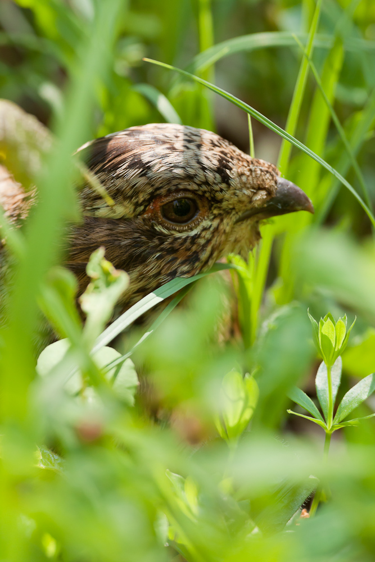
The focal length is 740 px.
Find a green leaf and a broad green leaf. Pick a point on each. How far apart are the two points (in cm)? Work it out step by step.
Green leaf: pixel (150, 304), depth: about 15.7 cm
Broad green leaf: pixel (102, 361), depth: about 14.3 cm
Gap in the image plane: about 1.4 cm
Depth gap = 15.7 - 14.3 = 1.4 cm
Straight-line distance = sqrt(gap in the image plane^2 + depth gap^2) = sqrt(1.4^2 + 1.4^2) = 2.0 cm
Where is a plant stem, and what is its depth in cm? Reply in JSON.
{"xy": [321, 487], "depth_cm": 15.3}
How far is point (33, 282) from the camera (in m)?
0.114
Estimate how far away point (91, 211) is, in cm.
18.3
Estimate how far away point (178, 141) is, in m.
0.180
